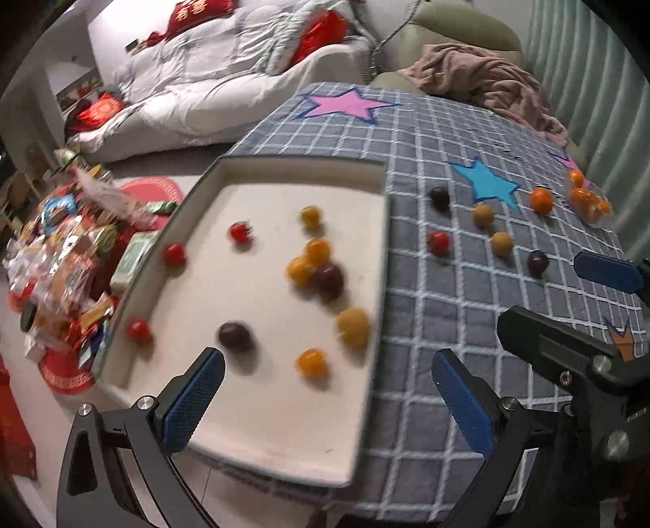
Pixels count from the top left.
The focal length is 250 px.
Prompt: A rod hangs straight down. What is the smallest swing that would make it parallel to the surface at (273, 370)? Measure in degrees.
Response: 89 deg

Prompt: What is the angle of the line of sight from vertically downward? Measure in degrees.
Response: 34 deg

